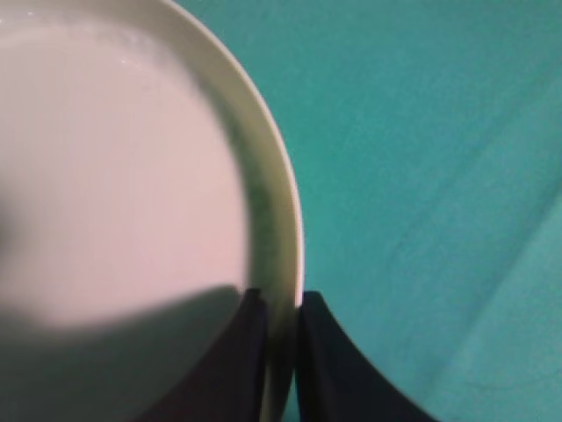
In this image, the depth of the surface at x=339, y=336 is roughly 0.087 metres.
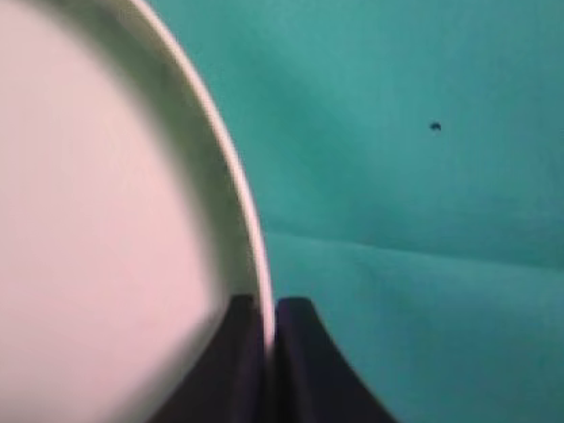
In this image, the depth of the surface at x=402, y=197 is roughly 0.238 metres.
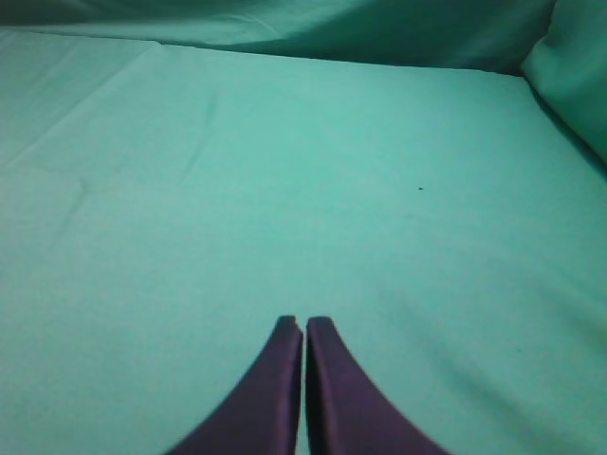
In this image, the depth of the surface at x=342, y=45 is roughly 0.663 metres.
